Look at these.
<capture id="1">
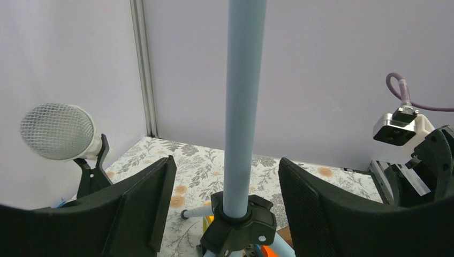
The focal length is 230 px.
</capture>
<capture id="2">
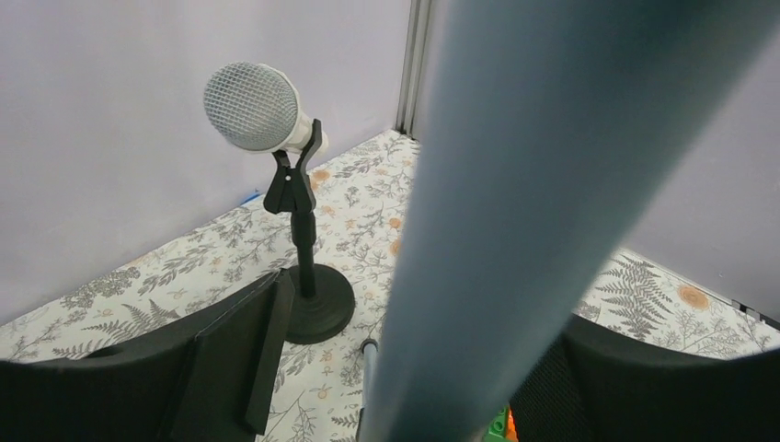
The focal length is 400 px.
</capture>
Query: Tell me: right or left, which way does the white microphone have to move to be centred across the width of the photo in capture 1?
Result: Right
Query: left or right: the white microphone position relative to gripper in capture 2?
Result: Left
